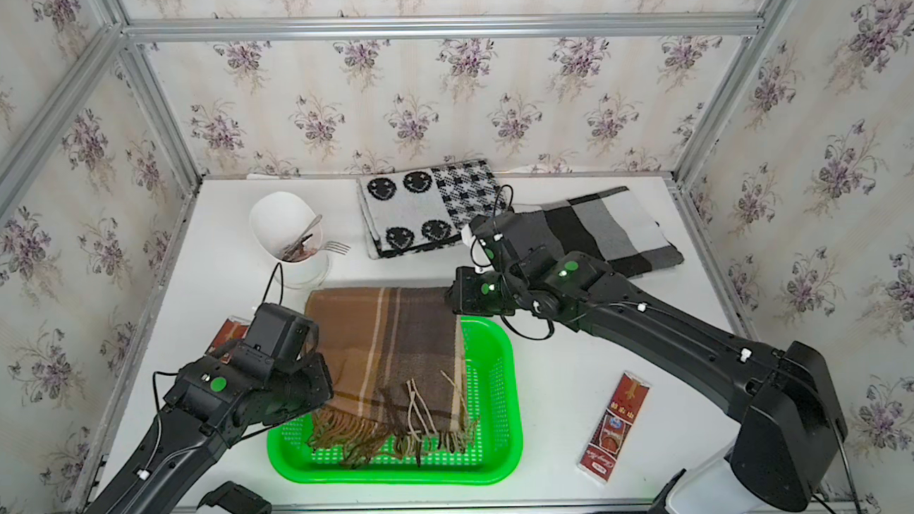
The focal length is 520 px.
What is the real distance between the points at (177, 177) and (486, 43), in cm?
77.4
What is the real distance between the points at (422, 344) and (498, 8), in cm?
64.0
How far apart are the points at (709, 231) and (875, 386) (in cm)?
47.2
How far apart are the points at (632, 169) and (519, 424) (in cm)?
76.6
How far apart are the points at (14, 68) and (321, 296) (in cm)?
56.3
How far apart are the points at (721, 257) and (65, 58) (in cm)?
132.4
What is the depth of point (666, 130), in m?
1.188
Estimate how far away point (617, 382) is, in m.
0.899
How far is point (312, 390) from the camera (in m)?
0.668
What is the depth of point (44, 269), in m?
0.798
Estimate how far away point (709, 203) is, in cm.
119.2
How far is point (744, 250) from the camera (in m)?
1.071
